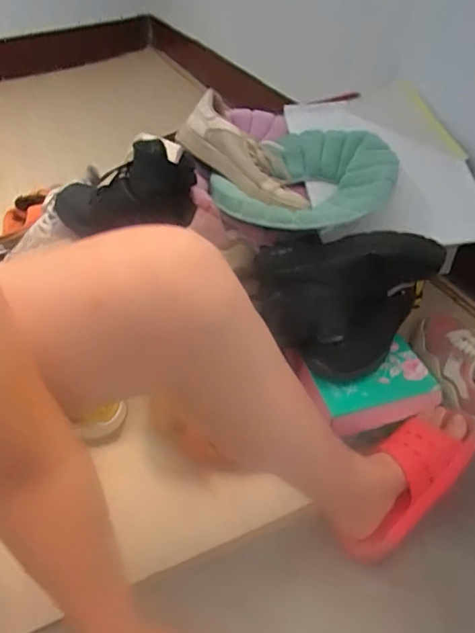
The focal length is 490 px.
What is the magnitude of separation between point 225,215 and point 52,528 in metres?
0.509

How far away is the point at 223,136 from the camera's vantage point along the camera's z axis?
755 millimetres

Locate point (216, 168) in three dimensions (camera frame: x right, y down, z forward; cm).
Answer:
(-3.2, -23.4, 77.9)

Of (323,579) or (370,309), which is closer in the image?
(323,579)

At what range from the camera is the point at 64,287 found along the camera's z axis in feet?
1.220

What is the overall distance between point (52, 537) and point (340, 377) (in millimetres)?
463

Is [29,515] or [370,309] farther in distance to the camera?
[370,309]

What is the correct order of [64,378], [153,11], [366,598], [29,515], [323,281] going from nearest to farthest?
[29,515]
[64,378]
[366,598]
[323,281]
[153,11]

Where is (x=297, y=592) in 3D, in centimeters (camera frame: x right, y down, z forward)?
(7.4, 34.4, 61.6)

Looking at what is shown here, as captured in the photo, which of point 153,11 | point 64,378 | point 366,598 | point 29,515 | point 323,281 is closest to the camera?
point 29,515

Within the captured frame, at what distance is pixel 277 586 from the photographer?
2.046 feet

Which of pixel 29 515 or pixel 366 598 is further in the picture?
pixel 366 598

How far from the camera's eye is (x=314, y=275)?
0.711 m

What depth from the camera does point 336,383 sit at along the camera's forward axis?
0.710 m

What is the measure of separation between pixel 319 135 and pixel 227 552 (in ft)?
2.129

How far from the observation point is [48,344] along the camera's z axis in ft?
1.235

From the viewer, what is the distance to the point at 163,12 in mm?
1810

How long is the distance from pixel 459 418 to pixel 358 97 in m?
0.568

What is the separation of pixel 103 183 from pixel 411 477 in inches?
24.86

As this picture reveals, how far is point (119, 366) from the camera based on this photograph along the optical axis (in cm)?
39.4

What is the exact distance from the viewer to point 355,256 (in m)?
0.682

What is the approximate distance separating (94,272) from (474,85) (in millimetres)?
583

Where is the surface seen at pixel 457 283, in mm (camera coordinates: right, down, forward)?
(422, -64, 946)
